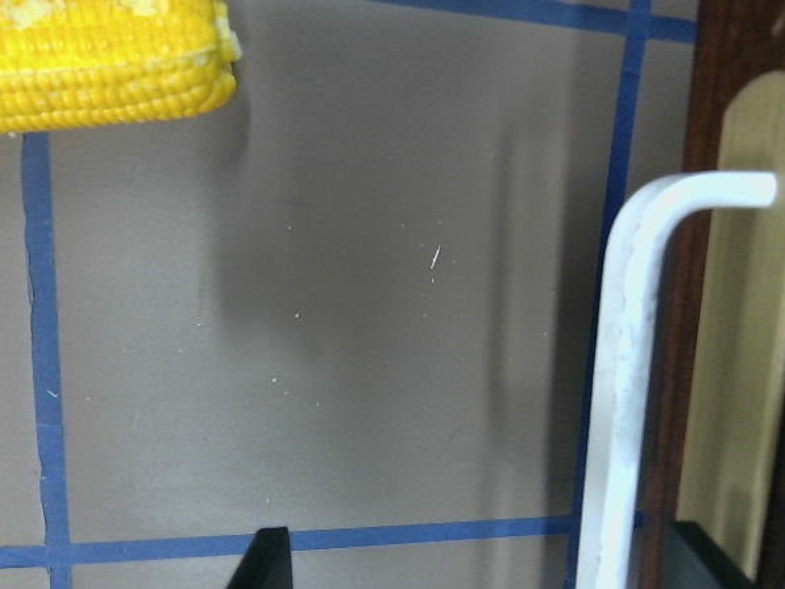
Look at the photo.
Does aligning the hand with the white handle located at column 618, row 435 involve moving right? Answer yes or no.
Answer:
yes
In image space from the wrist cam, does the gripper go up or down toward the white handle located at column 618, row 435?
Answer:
up
